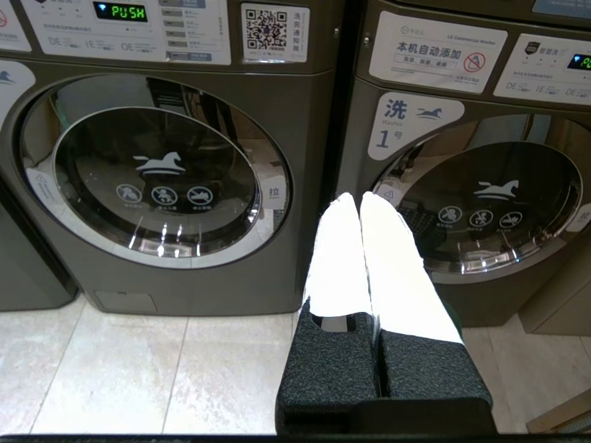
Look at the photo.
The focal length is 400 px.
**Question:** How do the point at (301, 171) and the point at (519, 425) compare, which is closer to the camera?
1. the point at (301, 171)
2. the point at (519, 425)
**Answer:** 1.

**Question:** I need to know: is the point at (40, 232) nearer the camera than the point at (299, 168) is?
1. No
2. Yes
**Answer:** 1.

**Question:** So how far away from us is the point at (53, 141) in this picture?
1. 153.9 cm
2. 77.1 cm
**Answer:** 2.

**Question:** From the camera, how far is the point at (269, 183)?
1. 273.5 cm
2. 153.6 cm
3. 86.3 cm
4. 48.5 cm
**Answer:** 3.

